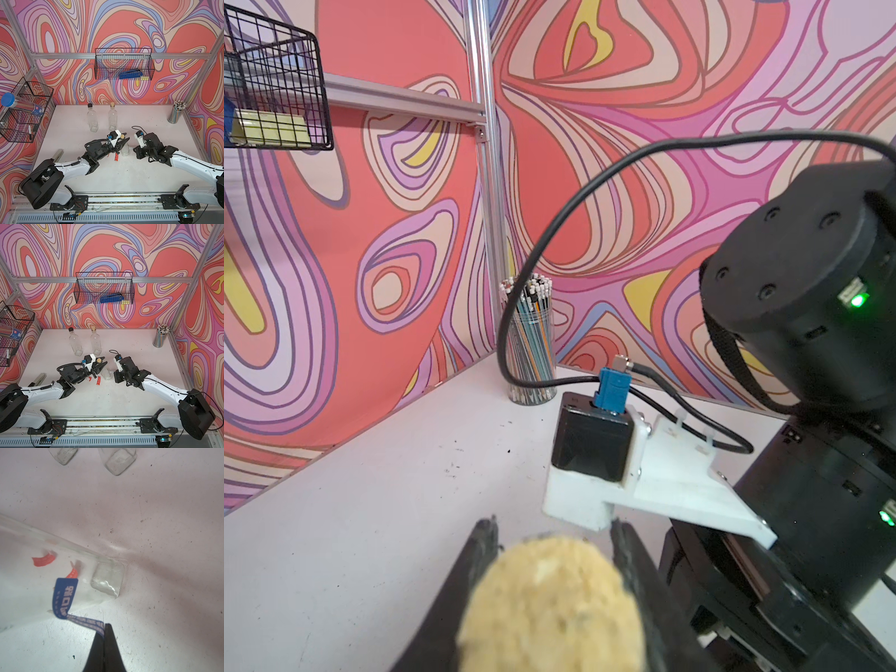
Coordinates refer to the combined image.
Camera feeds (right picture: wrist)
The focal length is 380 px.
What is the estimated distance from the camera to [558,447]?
160 millimetres

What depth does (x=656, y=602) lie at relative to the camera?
0.069 metres

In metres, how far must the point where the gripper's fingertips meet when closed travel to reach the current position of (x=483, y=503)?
0.371

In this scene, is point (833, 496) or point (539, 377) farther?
point (539, 377)

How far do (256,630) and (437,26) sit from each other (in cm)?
80.5

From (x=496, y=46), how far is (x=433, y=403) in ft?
2.045

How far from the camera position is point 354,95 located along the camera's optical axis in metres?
0.510

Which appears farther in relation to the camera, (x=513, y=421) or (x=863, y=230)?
(x=513, y=421)

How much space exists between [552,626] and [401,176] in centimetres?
68.4

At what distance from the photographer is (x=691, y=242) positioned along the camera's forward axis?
620 mm

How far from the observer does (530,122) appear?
2.296ft

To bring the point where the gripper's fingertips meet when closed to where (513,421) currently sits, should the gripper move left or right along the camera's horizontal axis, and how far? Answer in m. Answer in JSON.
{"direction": "left", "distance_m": 0.068}

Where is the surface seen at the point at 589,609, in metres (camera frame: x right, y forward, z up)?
(0.005, 0.067, -0.045)

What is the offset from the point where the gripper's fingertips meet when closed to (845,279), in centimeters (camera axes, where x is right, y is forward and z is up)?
(9.6, 2.9, 6.6)

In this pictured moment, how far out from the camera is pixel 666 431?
0.554ft

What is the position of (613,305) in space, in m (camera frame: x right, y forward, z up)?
(0.101, 0.729, 0.056)

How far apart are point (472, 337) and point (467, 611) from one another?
2.509 ft

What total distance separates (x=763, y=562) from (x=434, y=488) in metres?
0.399

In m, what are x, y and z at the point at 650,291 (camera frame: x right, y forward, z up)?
(0.162, 0.681, 0.075)

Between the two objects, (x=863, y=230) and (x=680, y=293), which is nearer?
(x=863, y=230)

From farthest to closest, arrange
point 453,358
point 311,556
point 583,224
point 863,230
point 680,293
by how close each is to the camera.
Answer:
point 453,358 > point 583,224 > point 680,293 > point 311,556 > point 863,230

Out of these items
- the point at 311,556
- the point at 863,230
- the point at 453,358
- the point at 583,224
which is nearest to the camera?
the point at 863,230

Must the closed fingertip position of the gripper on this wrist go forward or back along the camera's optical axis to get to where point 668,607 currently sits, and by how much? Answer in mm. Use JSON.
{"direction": "back", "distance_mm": 28}

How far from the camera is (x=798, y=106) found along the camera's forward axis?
497mm

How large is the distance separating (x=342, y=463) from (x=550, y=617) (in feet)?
1.772

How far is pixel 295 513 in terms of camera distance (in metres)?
0.429

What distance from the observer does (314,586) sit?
13.73 inches
